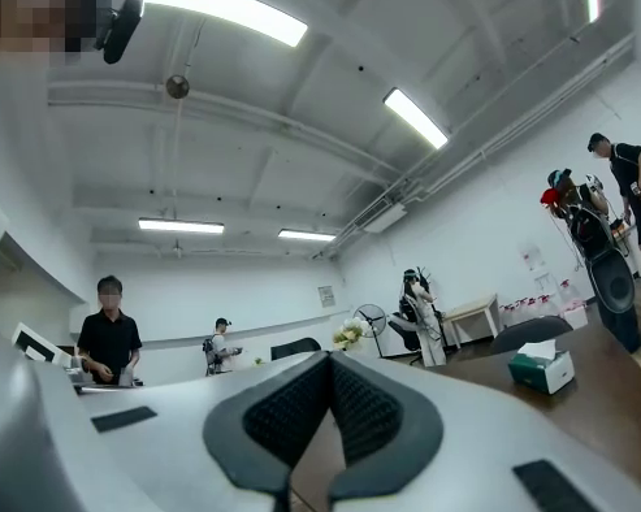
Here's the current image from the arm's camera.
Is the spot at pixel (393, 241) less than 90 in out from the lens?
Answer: nope
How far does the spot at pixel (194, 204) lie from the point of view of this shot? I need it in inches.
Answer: 109.5 in
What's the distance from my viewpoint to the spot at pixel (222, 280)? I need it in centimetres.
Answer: 364.2 cm
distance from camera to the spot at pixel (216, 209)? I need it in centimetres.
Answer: 295.5 cm
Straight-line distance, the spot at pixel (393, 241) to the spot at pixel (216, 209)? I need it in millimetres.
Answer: 3502 mm
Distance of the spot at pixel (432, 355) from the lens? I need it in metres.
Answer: 2.217 m
